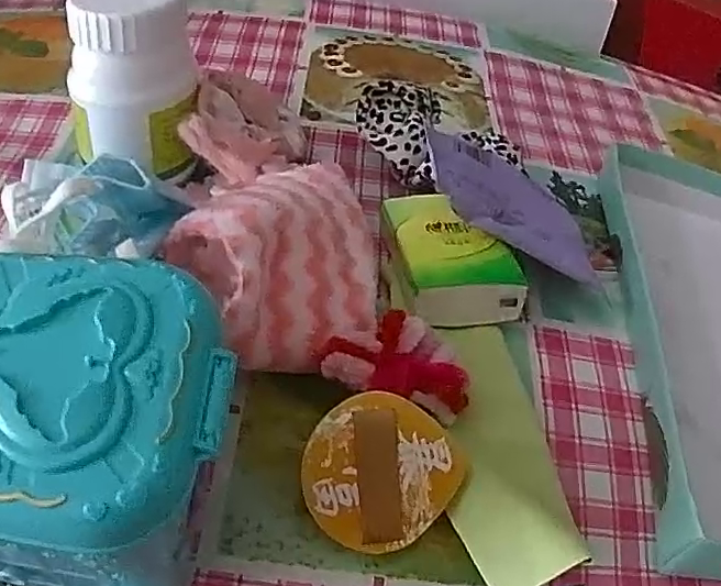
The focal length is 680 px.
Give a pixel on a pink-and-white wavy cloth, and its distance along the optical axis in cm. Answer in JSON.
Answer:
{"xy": [291, 263], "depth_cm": 22.9}

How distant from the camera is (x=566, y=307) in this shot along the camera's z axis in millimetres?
297

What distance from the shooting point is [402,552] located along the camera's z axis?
0.693 feet

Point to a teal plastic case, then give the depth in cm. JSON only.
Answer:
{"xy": [50, 406], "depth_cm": 13.4}

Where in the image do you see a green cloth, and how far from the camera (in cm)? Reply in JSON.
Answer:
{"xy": [511, 483], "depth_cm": 21.0}

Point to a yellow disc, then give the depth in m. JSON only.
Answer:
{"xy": [385, 472], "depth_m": 0.202}

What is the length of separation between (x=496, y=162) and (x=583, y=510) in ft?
0.489

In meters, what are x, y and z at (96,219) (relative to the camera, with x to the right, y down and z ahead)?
(-0.083, -0.025, 0.202)

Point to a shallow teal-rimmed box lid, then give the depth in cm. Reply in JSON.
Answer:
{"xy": [643, 318], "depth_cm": 27.0}

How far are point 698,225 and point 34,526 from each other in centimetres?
36.4

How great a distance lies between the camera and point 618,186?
0.319 meters

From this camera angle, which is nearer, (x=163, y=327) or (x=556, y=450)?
(x=163, y=327)

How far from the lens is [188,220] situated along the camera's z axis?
0.213 metres

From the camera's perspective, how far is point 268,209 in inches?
8.78

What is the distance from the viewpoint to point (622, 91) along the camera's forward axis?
449 mm

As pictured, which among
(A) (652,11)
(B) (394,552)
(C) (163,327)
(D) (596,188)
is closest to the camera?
(C) (163,327)

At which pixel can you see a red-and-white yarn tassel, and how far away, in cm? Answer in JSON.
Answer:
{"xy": [396, 362], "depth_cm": 22.6}

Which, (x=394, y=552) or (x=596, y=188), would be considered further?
(x=596, y=188)

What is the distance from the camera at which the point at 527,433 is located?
23.6 centimetres

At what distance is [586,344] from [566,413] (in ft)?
0.133

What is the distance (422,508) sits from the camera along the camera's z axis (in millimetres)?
204

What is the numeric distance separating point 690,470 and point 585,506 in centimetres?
5.4

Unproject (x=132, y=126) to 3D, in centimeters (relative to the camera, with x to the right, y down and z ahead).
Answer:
(-9.3, -7.2, 26.7)
